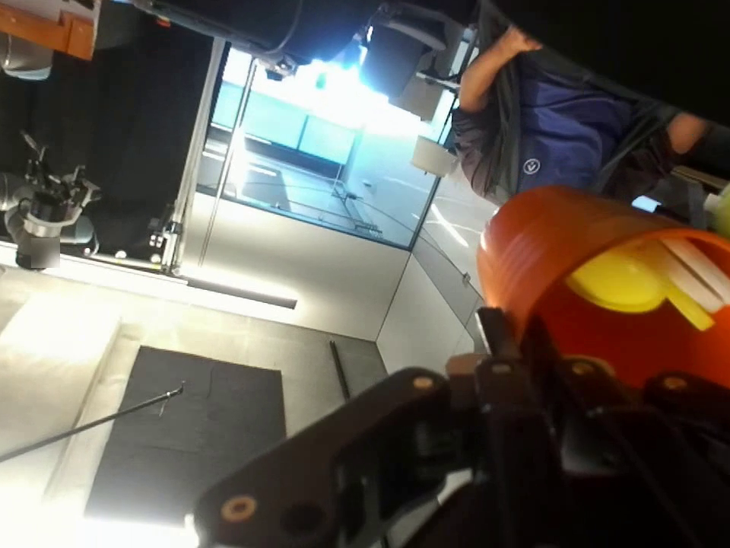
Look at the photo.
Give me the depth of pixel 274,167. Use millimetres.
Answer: 5428
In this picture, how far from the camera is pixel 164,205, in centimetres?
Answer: 249.3
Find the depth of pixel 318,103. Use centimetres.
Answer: 511.0
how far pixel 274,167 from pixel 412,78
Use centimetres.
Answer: 167.6
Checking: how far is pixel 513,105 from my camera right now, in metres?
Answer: 1.515
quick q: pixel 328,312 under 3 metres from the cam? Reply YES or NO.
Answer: NO.
